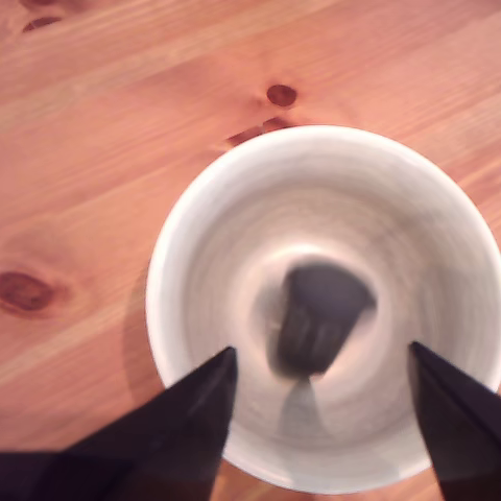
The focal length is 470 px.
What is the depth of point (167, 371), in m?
0.140
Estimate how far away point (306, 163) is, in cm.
18.3
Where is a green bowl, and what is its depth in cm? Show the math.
Pixel: (189, 245)
Edges: (227, 461), (427, 160)
Size in the image = √((427 - 227)² + (461 - 160)²) = 361 px
Actual size ≈ 12.3 cm
Distance = focal length · actual size / size in the image = 470 · 12.3 / 361 = 16.0 cm
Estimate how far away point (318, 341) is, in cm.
20.3
